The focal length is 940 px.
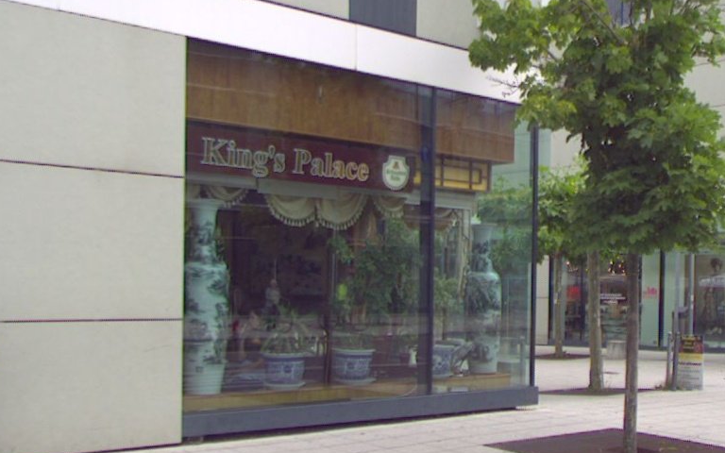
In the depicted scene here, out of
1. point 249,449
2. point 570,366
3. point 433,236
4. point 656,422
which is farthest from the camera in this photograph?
point 570,366

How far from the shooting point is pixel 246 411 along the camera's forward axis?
29.1ft

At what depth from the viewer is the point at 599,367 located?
20.2m

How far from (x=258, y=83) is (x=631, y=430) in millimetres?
4799

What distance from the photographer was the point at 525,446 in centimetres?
836

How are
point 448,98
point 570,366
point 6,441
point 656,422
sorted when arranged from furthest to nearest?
1. point 570,366
2. point 448,98
3. point 656,422
4. point 6,441

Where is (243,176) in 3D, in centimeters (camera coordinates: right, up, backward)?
(-117, 47, -953)

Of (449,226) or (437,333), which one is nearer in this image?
(449,226)

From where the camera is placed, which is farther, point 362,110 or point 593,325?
point 593,325

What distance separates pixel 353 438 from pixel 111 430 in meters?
2.21

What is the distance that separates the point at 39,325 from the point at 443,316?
5.67 meters

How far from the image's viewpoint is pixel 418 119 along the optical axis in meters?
10.6

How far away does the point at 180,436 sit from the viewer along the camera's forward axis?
27.7 feet

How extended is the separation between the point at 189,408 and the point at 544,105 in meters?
4.19

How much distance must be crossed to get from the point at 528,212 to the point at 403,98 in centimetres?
439

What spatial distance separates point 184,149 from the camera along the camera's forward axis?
860cm

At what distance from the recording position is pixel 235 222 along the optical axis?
52.0 ft

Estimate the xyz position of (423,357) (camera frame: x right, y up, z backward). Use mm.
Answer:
(678, -1384, -10175)

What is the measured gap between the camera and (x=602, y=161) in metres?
9.04

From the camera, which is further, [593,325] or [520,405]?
[593,325]

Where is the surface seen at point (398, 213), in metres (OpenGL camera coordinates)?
(0.44, 0.14, -10.81)

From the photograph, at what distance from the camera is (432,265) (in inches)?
479

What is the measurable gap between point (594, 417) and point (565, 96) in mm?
4128
